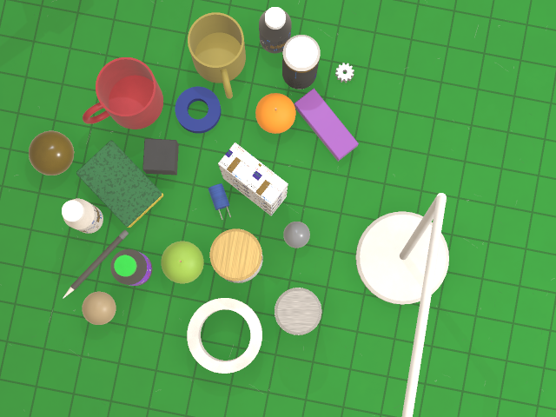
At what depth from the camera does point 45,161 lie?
160.4 cm

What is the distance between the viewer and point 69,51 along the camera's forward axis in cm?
168.3

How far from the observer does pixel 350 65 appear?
1.683m

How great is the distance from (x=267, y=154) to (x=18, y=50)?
414 millimetres

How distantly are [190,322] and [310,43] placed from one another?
43.8 cm

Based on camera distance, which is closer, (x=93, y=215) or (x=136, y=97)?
(x=93, y=215)

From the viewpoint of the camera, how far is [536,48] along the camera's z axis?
1.687 meters

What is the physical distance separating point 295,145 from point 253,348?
316 mm

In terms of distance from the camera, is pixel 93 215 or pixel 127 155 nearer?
pixel 93 215

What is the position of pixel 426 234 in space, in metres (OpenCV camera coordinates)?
(0.222, 0.038, 1.641)

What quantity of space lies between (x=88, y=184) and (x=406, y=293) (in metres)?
0.501

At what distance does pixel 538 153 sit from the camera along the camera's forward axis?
1672 mm

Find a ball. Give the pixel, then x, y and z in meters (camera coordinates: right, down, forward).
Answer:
(296, 234), at (0.028, 0.039, 1.618)

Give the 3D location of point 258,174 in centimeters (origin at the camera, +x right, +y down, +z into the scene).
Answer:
(-2.7, -4.7, 149.3)

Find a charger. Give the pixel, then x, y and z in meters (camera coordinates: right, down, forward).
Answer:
[219, 197], at (-0.088, -0.016, 1.637)

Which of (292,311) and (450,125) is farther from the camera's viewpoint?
(450,125)

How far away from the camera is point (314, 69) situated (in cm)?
157.5

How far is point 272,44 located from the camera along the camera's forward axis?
163.1 cm

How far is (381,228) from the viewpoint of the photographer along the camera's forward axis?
5.386 ft
